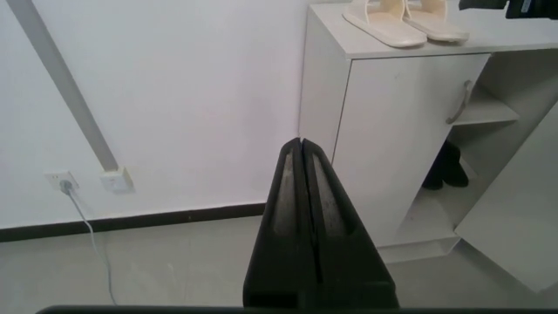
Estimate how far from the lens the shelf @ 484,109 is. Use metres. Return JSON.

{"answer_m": 0.557}

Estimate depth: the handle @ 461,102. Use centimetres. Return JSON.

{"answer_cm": 41.1}

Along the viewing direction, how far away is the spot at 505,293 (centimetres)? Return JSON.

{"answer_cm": 74.6}

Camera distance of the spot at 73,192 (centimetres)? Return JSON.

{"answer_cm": 70.2}

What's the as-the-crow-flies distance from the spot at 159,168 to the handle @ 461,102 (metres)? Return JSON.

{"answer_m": 0.634}

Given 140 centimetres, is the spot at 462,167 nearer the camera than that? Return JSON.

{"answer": true}

